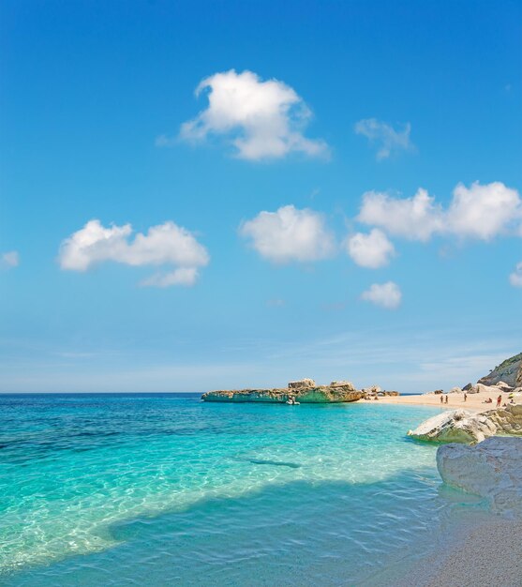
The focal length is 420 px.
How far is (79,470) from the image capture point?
19016mm

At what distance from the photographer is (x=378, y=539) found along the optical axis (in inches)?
389

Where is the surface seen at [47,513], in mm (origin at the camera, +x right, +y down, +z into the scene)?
(-6429, 6612, 12586)

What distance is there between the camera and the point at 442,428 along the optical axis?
77.7ft

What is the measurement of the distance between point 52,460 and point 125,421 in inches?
1178

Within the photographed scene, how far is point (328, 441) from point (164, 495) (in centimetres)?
1580

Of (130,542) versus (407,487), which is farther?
(407,487)

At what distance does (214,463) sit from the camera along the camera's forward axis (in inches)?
792

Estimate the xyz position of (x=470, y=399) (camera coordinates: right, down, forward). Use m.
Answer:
(34.25, 17.36, 68.25)

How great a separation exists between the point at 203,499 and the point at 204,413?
1992 inches

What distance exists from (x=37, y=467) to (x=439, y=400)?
72523mm

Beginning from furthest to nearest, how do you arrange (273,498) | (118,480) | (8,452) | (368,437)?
(368,437) → (8,452) → (118,480) → (273,498)

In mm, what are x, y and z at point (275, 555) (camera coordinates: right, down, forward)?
(308, 5748, 9180)

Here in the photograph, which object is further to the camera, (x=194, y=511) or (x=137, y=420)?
(x=137, y=420)

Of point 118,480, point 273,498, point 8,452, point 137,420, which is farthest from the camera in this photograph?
point 137,420

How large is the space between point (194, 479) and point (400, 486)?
25.8ft

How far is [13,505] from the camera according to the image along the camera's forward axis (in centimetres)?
1356

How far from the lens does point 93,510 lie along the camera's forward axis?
41.9 ft

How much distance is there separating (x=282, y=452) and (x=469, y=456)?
11629 millimetres

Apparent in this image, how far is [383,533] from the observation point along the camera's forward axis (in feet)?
33.9

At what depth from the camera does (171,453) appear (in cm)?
2386

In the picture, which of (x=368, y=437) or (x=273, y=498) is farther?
(x=368, y=437)

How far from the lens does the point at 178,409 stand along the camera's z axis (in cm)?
7912
